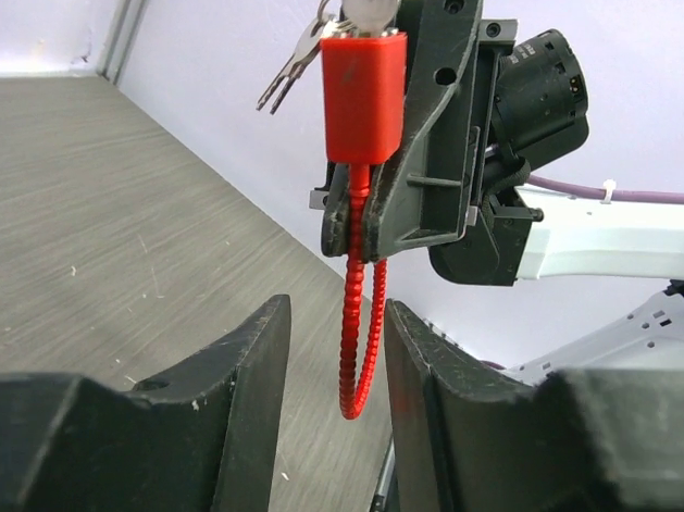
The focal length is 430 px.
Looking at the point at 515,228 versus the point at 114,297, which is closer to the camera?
the point at 515,228

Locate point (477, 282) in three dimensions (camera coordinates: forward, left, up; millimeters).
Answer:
(304, -97, -19)

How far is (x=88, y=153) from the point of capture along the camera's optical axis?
22.39 inches

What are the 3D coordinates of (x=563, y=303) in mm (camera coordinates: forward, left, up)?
(698, -366, -79)

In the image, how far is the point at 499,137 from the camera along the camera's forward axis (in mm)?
249

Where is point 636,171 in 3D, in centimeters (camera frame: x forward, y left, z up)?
(58.5, -40.9, 11.8)

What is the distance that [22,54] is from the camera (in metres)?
0.613

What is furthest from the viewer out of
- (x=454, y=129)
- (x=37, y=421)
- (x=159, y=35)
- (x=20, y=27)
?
(x=159, y=35)

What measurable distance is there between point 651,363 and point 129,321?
1.578 ft

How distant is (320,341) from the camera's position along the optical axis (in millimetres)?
579

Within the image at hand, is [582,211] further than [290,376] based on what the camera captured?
No

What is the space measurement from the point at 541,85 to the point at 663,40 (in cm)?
44.6

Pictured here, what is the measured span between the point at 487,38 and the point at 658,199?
0.712 feet

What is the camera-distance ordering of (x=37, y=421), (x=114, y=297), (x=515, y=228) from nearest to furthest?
(x=37, y=421) → (x=515, y=228) → (x=114, y=297)

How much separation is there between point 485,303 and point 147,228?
54.9 cm

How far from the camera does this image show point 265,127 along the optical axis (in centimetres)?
72.2

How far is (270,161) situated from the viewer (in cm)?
74.4

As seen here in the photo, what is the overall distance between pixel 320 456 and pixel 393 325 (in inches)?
15.36

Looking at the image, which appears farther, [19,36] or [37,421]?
[19,36]

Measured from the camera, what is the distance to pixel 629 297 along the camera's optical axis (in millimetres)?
664

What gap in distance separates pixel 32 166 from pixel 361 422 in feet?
1.631

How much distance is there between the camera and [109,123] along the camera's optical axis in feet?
2.104

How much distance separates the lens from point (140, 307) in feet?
1.483
